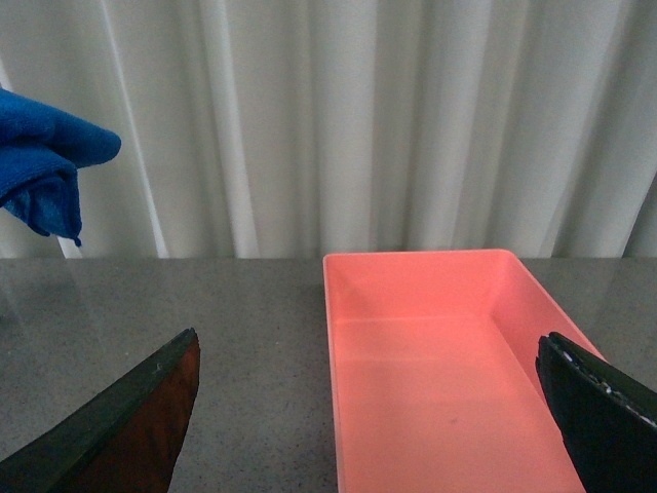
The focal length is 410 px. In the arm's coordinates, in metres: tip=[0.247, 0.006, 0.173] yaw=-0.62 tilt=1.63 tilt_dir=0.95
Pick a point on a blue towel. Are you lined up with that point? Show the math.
Blue towel: pixel (39, 185)
Going straight down, the gripper lands: below the picture
Offset right in the picture ≈ -0.201 m
Offset up in the picture ≈ 0.180 m
Picture right, in the arm's axes = (cos(yaw), sin(yaw)) = (cos(-0.62), sin(-0.62)) = (0.814, -0.581)
Picture up, in the arm's axes = (-sin(yaw), cos(yaw)) = (0.581, 0.814)
Move = offset right × picture right + offset up × picture up = -0.201 × (0.814, -0.581) + 0.180 × (0.581, 0.814) = (-0.059, 0.263) m
Target = tip + move = (0.247, 0.006) + (-0.059, 0.263) = (0.188, 0.269) m
Distance to move = √((-0.059)² + 0.263²) = 0.270 m
Lined up (within 0.02 m)? 0.270 ≥ 0.02, so no
